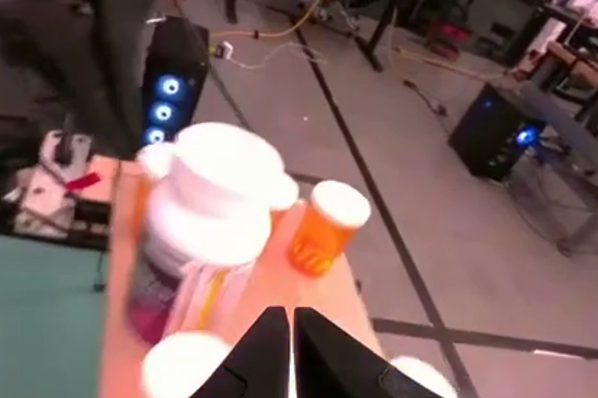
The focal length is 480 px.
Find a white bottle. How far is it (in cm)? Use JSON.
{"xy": [207, 213], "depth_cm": 22.2}
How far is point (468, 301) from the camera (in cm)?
225.5
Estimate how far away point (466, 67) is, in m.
4.77
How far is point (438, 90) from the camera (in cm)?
441.2
